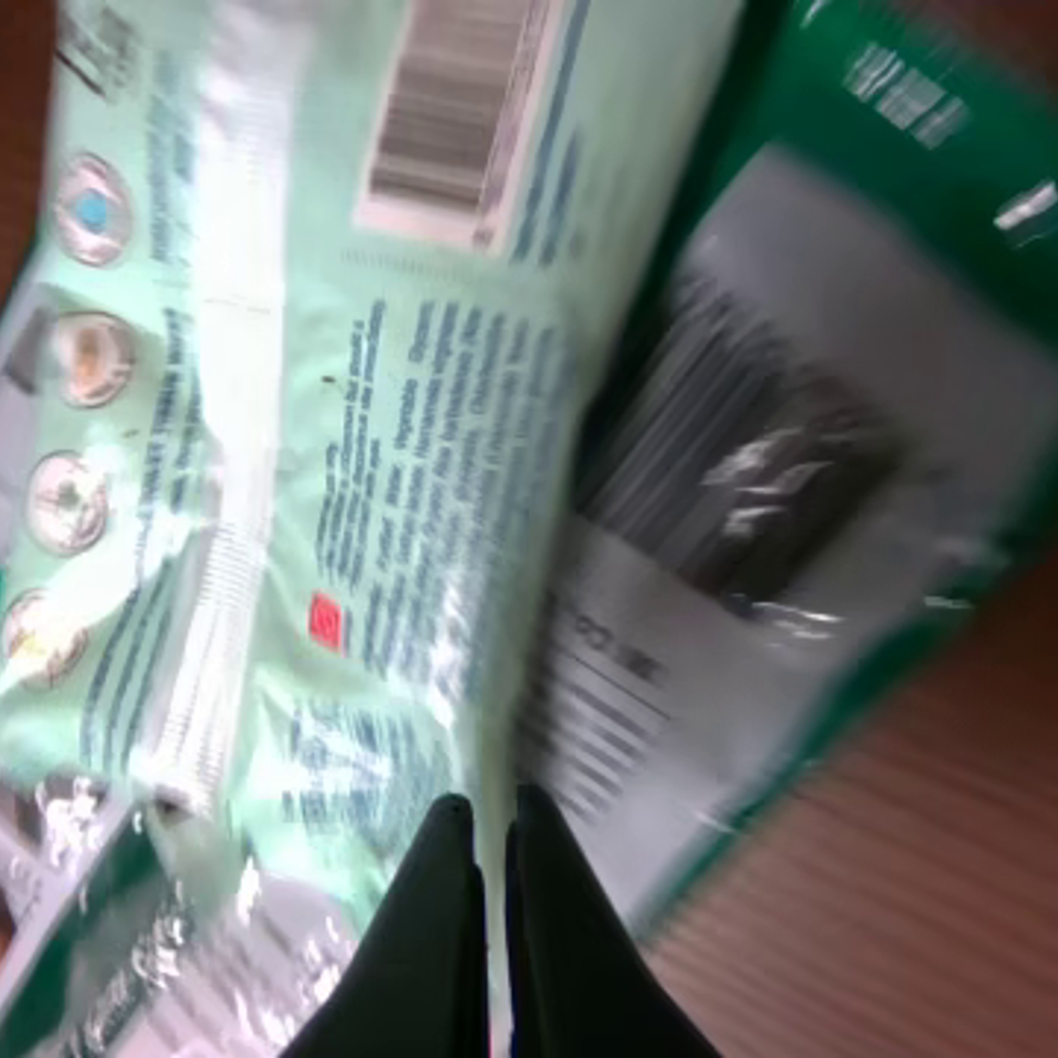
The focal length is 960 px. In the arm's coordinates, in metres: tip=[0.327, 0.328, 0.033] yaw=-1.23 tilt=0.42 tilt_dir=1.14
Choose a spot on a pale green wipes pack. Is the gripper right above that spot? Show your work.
Pale green wipes pack: pixel (360, 177)
Where the gripper would land: (548, 757)
Gap right in the picture ≈ -0.016 m
Gap up in the picture ≈ 0.071 m
Picture right, in the arm's axes = (cos(yaw), sin(yaw)) = (cos(-1.23), sin(-1.23)) = (0.334, -0.942)
Picture up, in the arm's axes = (-sin(yaw), cos(yaw)) = (0.942, 0.334)
Move = gap right * picture right + gap up * picture up = -0.016 * (0.334, -0.942) + 0.071 * (0.942, 0.334) = (0.062, 0.039) m
Goal = tip + move = (0.327, 0.328) + (0.062, 0.039) = (0.389, 0.367) m
Length of the move = sqrt(0.062^2 + 0.039^2) = 0.073 m
Lined up (within 0.02 m)? 0.073 >= 0.02, so no
